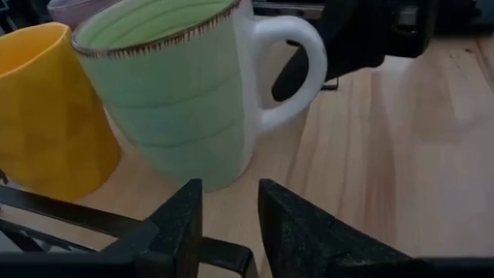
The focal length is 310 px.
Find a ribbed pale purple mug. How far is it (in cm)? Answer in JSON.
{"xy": [74, 6], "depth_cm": 21.1}
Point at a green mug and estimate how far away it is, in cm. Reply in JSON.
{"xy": [170, 46], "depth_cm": 12.8}
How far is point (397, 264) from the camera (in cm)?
4.1
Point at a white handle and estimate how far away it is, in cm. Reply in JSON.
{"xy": [283, 27], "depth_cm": 14.4}
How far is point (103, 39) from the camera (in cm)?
16.3
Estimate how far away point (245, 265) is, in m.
0.12
